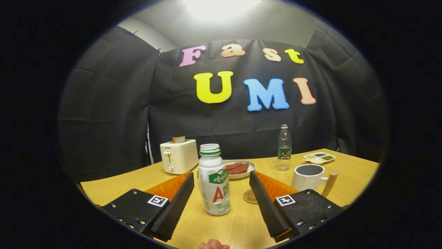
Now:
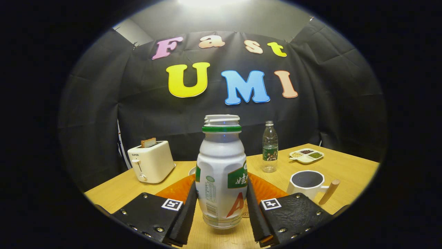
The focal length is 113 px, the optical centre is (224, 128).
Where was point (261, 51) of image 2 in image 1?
[279, 59]
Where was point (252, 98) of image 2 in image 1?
[272, 105]
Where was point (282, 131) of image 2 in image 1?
[300, 136]
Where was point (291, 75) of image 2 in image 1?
[309, 82]
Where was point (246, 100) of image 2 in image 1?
[267, 106]
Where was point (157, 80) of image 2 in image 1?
[186, 86]
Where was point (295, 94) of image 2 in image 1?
[313, 100]
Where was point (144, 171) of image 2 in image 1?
[173, 162]
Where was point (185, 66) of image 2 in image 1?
[211, 74]
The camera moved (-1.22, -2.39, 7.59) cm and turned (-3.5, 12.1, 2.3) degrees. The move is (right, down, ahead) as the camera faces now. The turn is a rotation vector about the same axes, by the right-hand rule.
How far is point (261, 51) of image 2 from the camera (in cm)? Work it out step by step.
Same point in image 1: (279, 59)
Lens distortion: too large to triangulate
Depth ≈ 76.1 cm
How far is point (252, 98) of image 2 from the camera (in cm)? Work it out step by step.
Same point in image 1: (272, 105)
Lens distortion: too large to triangulate
Depth ≈ 76.5 cm
